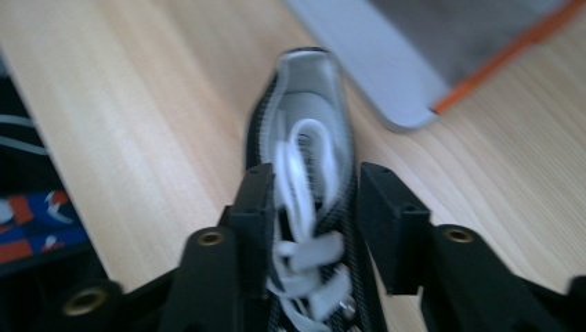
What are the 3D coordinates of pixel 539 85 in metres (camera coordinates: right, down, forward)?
(0.197, -0.064, 0.238)

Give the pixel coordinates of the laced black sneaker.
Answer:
[308, 201]

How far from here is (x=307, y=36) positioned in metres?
0.247

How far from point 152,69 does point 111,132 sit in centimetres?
5.8

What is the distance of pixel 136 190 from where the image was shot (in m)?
0.212

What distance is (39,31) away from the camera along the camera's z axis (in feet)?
0.810

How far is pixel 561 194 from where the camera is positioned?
8.46 inches

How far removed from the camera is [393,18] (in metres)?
0.241

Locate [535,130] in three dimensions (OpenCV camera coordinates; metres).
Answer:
(0.186, -0.027, 0.228)

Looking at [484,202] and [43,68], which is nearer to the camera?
[484,202]

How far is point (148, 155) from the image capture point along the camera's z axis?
0.719ft

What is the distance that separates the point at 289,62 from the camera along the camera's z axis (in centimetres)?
15.7

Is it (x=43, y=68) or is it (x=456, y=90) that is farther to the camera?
(x=43, y=68)

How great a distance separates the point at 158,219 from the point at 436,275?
0.190m

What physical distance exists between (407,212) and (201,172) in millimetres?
174

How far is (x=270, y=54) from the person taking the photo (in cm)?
24.3

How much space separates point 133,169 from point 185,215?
2.06 inches

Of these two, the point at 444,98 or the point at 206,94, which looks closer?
the point at 444,98
